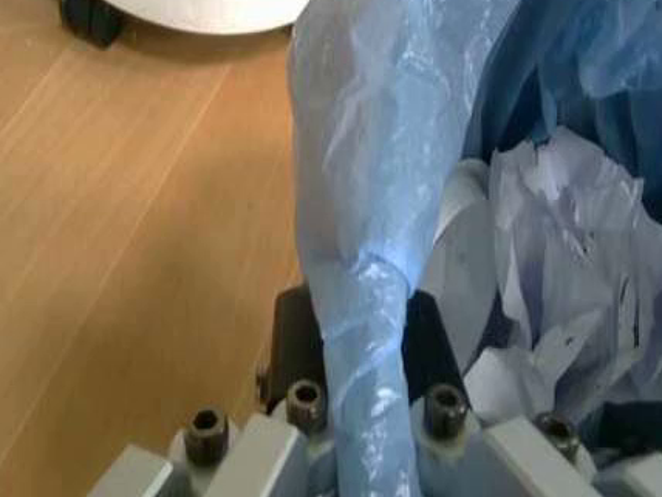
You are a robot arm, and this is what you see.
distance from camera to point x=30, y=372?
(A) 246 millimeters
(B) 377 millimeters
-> B
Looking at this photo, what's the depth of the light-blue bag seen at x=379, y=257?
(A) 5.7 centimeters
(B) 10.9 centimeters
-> B
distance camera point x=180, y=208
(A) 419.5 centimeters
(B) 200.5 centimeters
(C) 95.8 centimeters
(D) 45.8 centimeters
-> D
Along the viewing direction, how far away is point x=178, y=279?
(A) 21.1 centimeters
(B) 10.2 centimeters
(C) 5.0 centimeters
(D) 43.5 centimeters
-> D
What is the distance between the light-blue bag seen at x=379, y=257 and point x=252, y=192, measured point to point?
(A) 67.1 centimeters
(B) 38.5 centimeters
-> B
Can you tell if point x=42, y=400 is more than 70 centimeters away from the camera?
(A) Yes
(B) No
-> B
